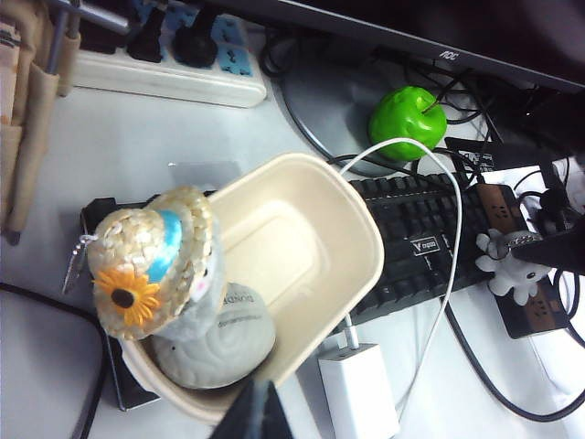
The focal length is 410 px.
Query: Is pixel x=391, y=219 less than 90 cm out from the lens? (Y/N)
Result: Y
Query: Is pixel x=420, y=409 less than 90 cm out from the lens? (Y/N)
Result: Y
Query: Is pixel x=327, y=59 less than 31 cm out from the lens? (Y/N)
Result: N
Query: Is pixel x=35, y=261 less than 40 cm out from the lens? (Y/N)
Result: Y
